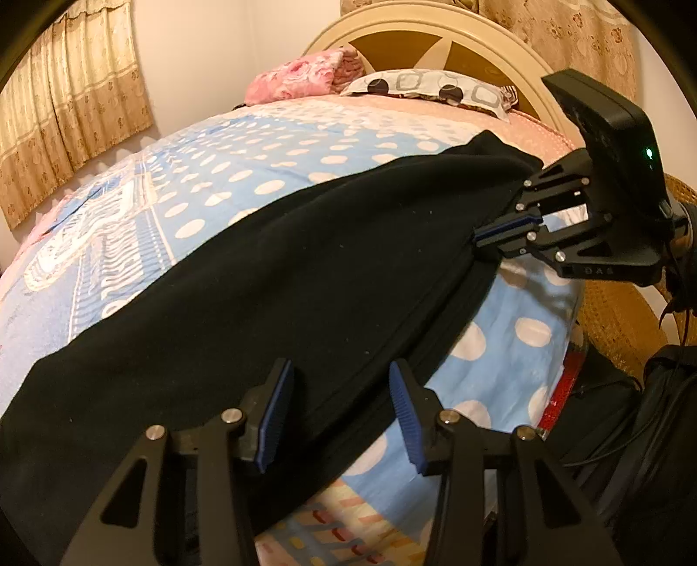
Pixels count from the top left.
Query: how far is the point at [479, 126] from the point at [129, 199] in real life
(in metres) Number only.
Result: 0.745
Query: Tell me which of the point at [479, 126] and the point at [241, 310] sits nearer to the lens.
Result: point at [241, 310]
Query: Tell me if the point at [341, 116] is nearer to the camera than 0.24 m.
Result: nope
